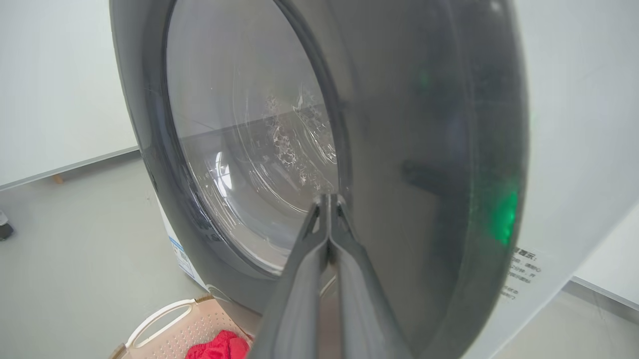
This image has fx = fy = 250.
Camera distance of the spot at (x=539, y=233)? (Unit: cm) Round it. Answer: Its depth is about 13 cm.
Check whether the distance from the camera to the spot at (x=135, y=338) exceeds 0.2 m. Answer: Yes
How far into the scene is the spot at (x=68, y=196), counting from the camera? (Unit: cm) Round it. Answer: 73 cm.
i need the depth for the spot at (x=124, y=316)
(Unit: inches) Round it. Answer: Somewhere near 19 in.
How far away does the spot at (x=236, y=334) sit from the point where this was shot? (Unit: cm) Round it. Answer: It's roughly 42 cm from the lens.
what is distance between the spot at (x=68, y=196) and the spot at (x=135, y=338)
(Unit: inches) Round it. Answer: It comes to 27 in.
